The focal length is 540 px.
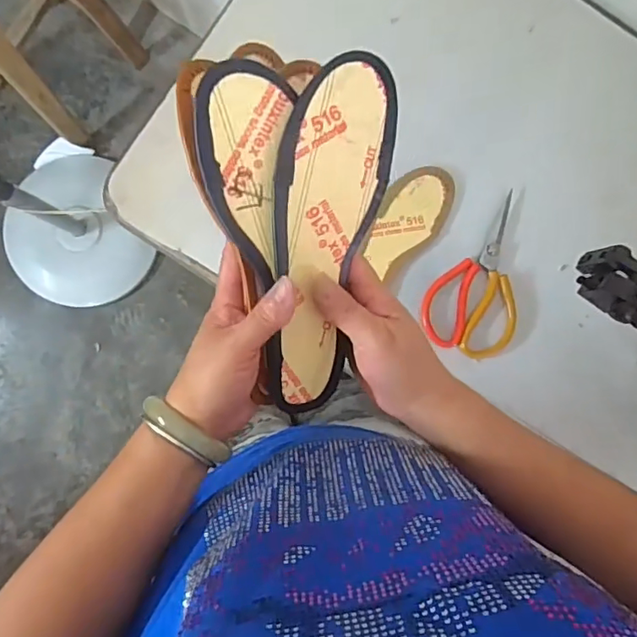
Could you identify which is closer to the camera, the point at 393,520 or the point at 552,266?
the point at 393,520

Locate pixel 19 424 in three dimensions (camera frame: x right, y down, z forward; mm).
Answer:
(-752, 267, 1358)

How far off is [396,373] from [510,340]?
32.8 centimetres

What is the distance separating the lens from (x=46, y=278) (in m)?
1.41

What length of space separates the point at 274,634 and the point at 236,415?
17.1 cm

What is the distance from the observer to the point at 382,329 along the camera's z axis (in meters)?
0.35

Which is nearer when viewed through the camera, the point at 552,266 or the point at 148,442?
the point at 148,442

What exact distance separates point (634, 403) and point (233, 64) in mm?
587

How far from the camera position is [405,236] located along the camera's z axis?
24.43 inches

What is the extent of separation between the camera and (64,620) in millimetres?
308

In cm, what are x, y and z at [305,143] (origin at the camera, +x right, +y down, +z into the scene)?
(-0.8, -10.6, 32.5)

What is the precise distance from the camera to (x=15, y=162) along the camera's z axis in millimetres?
1411

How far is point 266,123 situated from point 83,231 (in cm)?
117.4

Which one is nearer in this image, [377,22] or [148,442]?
[148,442]

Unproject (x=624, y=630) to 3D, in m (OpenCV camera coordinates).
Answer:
(0.113, 0.115, 0.199)

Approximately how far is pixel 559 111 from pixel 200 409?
1.836 feet

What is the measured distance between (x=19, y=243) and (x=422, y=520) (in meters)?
1.41

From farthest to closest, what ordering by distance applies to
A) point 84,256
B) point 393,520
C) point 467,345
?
point 84,256 > point 467,345 > point 393,520

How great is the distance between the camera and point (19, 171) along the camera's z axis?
4.562 feet

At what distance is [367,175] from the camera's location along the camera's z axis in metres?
0.35

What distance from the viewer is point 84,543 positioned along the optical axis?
32.3 centimetres

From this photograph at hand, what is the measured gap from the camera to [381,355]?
352mm

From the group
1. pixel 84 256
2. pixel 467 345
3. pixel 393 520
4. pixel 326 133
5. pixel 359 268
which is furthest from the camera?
pixel 84 256
